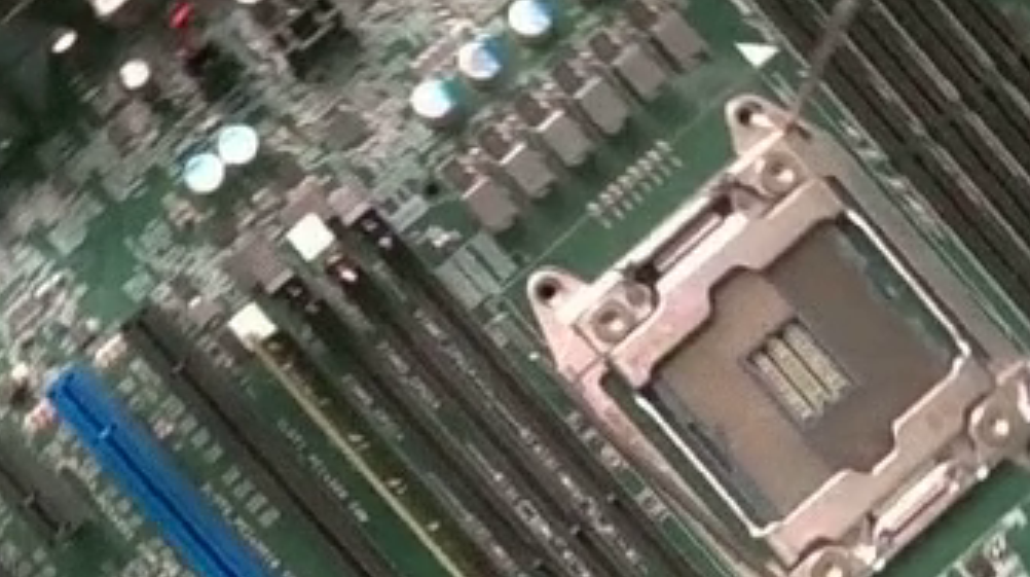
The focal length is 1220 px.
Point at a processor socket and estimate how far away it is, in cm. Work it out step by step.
Location: (787, 356)
Endpoints: (666, 224), (933, 523)
Apparent span = sqrt((933 - 666)^2 + (523 - 224)^2) = 401 px
Actual span ≈ 8.6 cm
Depth = focal length * actual span / apparent span = 1220 * 8.6 / 401 = 26.2 cm
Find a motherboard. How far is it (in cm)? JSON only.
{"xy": [541, 322], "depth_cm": 26.0}
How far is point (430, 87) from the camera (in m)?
0.253
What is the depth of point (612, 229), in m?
0.261
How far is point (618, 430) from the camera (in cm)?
26.0
